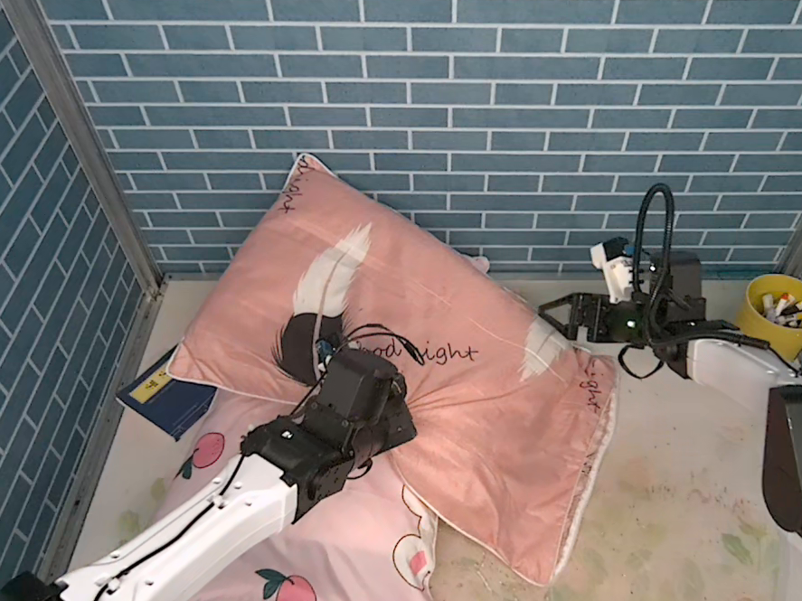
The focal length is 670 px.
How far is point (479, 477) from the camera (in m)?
0.842
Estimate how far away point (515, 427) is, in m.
0.910
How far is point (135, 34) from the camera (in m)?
0.918
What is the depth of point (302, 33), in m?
0.918
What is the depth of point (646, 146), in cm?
106.4
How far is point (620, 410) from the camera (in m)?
1.044
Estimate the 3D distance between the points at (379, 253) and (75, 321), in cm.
47.9
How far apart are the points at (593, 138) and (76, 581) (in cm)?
90.5
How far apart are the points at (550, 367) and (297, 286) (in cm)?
38.0
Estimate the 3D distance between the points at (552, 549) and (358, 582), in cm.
26.0
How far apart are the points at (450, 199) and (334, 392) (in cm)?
59.9
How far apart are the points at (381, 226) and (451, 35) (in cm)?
28.6
